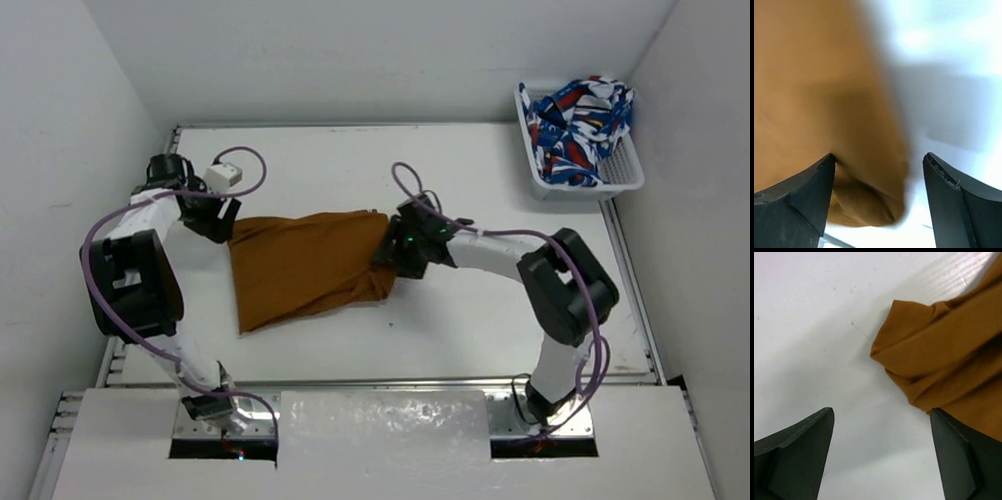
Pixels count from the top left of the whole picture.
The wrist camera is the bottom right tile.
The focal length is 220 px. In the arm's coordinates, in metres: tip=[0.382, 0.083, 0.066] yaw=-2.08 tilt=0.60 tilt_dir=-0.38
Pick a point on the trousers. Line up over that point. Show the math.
Trousers: pixel (978, 363)
Spot straight below the gripper: (890, 387)
Error right in the image ~ 0.076 m
Error up in the image ~ 0.025 m
Image right, in the arm's axes = (cos(yaw), sin(yaw)) = (cos(-2.08), sin(-2.08)) = (-0.487, -0.873)
Image up, in the arm's axes = (-sin(yaw), cos(yaw)) = (0.873, -0.487)
Move = error right * image right + error up * image up = 0.076 * (-0.487, -0.873) + 0.025 * (0.873, -0.487) = (-0.015, -0.079) m
Target = tip + move = (0.382, 0.083) + (-0.015, -0.079) = (0.367, 0.004) m
Distance to move = sqrt((-0.015)**2 + (-0.079)**2) = 0.080 m
Lined up to begin with (within 0.02 m)? 0.080 >= 0.02, so no
